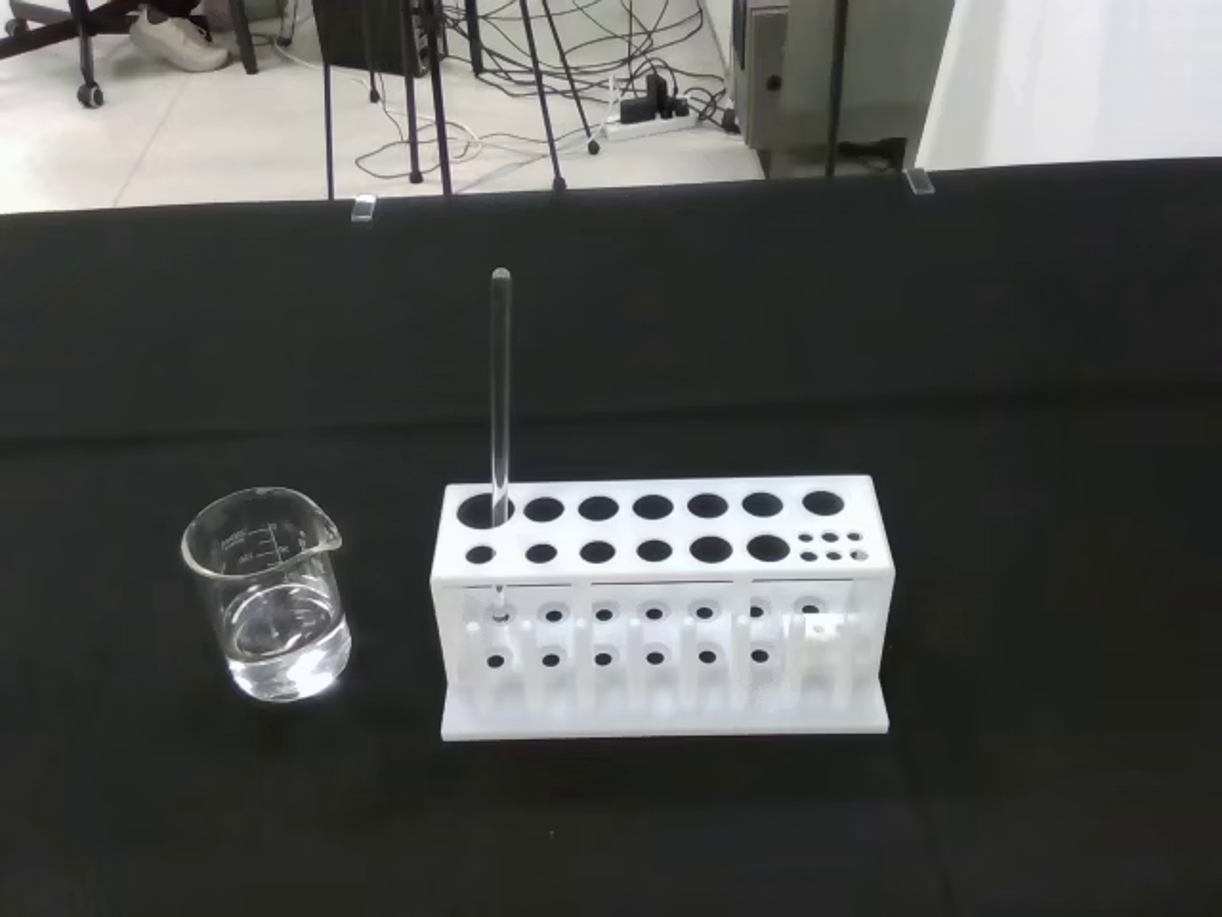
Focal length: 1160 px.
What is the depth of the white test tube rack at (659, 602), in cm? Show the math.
True size ≈ 22.7 cm
Opposite edges: (436, 611), (891, 603)
Apparent size = √((891 − 436)² + (611 − 603)²) = 455 px
Distance from the camera = focal length × true size / apparent size = 1160 × 22.7 / 455 = 57.9 cm
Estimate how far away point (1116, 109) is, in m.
1.398
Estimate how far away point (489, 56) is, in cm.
318.6
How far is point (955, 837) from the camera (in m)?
0.556
